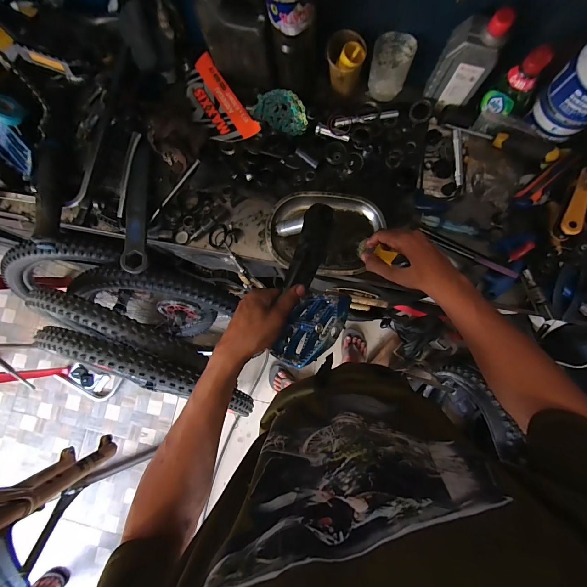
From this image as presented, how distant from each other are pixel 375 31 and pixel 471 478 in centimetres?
65.1

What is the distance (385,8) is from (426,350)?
3.815 ft

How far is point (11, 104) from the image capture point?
46.2cm

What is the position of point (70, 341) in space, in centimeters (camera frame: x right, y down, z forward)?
(-56.8, 12.4, 76.7)

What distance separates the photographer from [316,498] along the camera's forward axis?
24.7cm

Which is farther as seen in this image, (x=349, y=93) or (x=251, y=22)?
(x=349, y=93)

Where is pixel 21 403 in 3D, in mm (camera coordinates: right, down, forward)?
(-1326, 535, 1467)

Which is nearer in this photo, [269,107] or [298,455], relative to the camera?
[298,455]

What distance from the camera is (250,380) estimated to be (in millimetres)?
1428

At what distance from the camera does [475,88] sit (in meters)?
0.53

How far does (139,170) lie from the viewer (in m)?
0.58

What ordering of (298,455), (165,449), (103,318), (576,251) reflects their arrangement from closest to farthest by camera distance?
(298,455) < (165,449) < (576,251) < (103,318)

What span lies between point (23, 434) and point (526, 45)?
7.335 feet

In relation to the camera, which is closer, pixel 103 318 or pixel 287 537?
pixel 287 537

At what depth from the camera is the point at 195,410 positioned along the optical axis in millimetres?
349

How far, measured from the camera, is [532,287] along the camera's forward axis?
524mm

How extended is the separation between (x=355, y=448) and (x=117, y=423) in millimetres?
1507

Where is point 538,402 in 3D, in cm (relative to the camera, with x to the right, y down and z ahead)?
(29.3, 13.1, 36.0)

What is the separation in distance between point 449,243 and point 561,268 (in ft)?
0.61

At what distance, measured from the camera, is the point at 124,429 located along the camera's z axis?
1418 millimetres

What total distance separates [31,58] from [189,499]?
59.0cm

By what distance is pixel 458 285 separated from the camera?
0.42 metres

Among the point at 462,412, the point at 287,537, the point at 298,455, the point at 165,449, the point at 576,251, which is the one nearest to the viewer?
the point at 287,537
